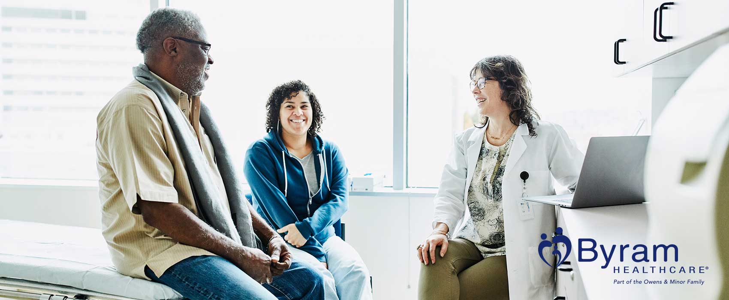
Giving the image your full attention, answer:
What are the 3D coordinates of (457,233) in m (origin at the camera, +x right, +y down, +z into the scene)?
(0.39, 0.35, 2.19)

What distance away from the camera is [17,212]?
11.1 feet

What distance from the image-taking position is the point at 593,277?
3.37 ft

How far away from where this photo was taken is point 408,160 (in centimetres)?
308

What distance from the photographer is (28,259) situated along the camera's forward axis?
172 cm

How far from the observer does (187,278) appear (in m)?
1.53

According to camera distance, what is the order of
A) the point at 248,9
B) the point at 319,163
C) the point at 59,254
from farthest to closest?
the point at 248,9
the point at 319,163
the point at 59,254

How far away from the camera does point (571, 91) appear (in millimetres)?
2781

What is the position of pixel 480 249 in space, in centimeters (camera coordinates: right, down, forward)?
(46, 40, 210)

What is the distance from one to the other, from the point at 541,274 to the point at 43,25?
3346 millimetres

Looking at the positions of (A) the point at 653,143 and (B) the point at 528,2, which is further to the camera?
(B) the point at 528,2

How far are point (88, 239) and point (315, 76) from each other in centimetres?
155

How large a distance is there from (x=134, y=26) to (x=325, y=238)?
200 cm

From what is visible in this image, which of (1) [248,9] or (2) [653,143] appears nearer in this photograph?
(2) [653,143]

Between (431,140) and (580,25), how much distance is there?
1.00m

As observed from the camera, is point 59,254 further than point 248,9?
No

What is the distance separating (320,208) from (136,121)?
43.4 inches

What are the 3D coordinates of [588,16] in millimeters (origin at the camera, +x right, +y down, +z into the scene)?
(1166, -695, 2738)

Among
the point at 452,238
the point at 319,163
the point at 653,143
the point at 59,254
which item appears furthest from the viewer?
the point at 319,163

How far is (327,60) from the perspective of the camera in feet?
10.3

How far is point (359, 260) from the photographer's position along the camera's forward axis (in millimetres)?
2316

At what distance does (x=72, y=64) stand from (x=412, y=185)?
233 cm

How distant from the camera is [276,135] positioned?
2.55 meters
